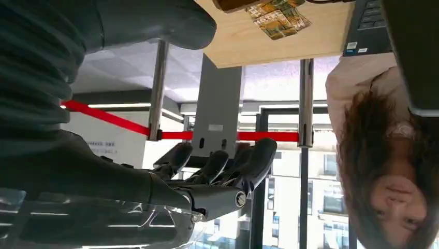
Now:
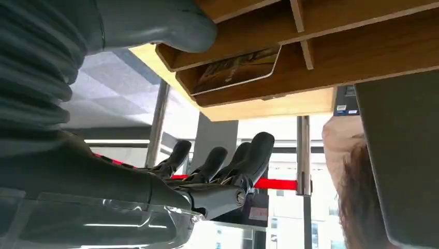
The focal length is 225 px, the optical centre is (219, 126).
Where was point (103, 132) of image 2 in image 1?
[103, 96]
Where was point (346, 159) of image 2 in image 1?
[348, 107]
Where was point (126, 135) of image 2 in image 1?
[125, 99]
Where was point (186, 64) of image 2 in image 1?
out of view
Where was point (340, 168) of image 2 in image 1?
[341, 116]
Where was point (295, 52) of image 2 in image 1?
out of view
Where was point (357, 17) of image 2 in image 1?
out of view
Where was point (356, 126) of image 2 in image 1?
[362, 72]
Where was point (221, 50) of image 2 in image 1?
out of view
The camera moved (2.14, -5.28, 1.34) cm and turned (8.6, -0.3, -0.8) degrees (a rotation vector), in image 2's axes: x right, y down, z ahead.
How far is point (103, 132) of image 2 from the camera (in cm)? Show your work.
Same point in image 1: (103, 96)
Lens distortion: small
With the camera's turn undone = (103, 96) rotated by (-8.6, 0.3, 0.8) degrees = (106, 128)
Shift in y = 128 - 132 = -4 px, too small to triangulate
Depth ≈ 332.5 cm
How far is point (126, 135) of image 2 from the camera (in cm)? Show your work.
Same point in image 1: (125, 99)
Lens distortion: small
With the camera's turn undone = (125, 99) rotated by (-8.6, 0.3, 0.8) degrees = (127, 132)
Shift in y = 132 - 135 = -3 px, too small to triangulate
Depth ≈ 319.2 cm
